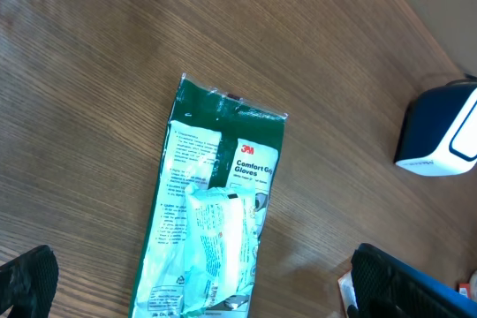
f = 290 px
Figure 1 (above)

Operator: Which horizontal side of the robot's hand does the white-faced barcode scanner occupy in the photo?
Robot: Right
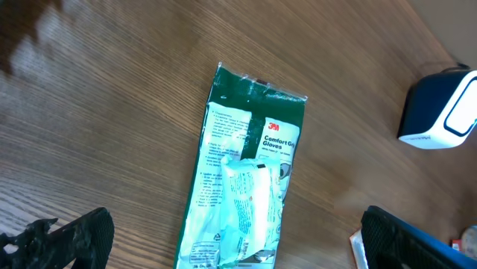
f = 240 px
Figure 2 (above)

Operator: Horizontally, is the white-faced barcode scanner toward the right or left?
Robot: Right
